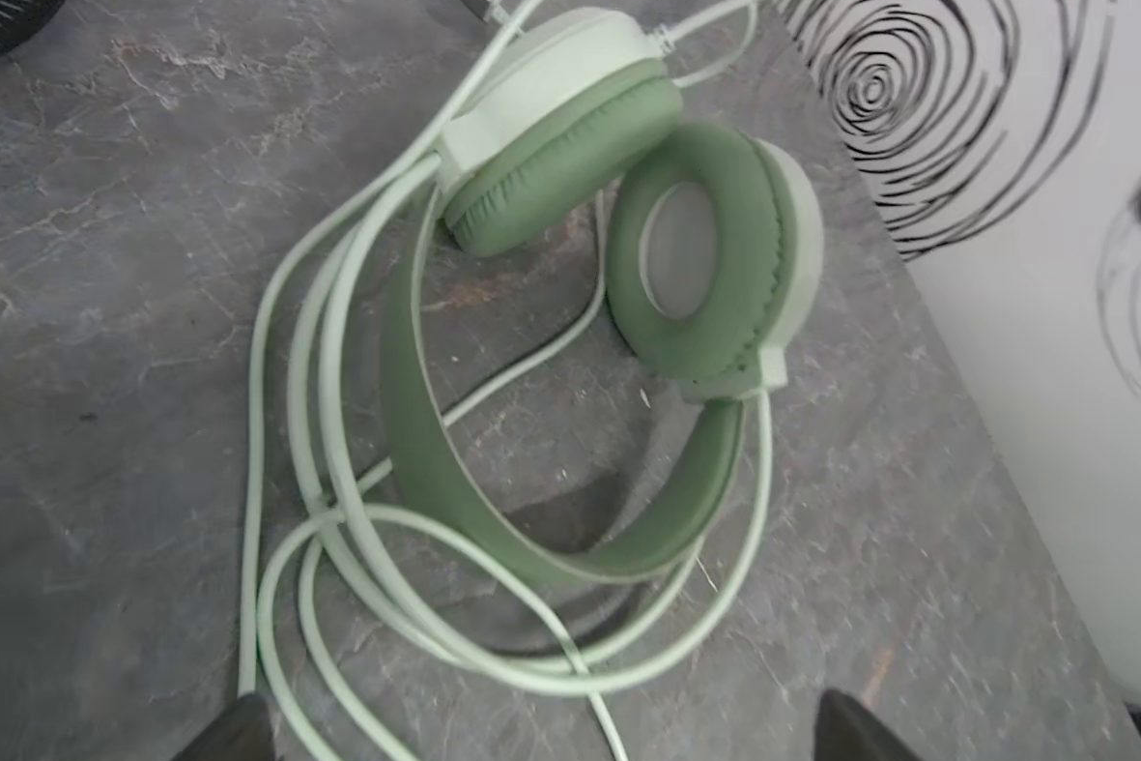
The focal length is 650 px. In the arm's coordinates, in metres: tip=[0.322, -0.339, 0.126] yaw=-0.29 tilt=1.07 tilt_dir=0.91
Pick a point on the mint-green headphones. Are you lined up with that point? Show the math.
Mint-green headphones: pixel (559, 183)
Spot straight below the gripper: (306, 726)
Error right in the image ≈ 0.039 m
Error up in the image ≈ 0.150 m
Image right, in the arm's axes = (cos(yaw), sin(yaw)) = (cos(-0.29), sin(-0.29)) = (0.958, -0.286)
Image up, in the arm's axes = (-sin(yaw), cos(yaw)) = (0.286, 0.958)
Move = error right × image right + error up × image up = 0.039 × (0.958, -0.286) + 0.150 × (0.286, 0.958) = (0.080, 0.133) m
New position = tip + move = (0.322, -0.339) + (0.080, 0.133) = (0.402, -0.206) m
Distance to move = √(0.080² + 0.133²) = 0.155 m
Lined up (within 0.02 m)? 0.155 ≥ 0.02, so no
